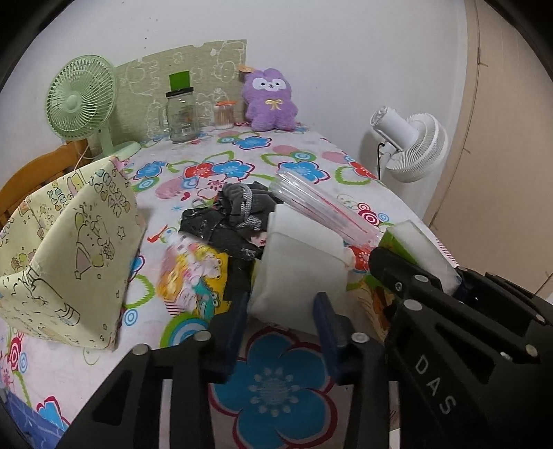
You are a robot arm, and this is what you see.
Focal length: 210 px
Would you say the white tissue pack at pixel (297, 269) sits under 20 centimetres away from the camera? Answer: Yes
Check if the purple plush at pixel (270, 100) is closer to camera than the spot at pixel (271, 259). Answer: No
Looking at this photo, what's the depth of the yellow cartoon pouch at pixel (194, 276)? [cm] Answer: 14
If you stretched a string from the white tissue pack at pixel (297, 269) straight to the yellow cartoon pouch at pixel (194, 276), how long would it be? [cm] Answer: 7
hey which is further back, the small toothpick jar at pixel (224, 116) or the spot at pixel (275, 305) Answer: small toothpick jar at pixel (224, 116)
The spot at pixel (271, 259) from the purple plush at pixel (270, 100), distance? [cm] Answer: 50
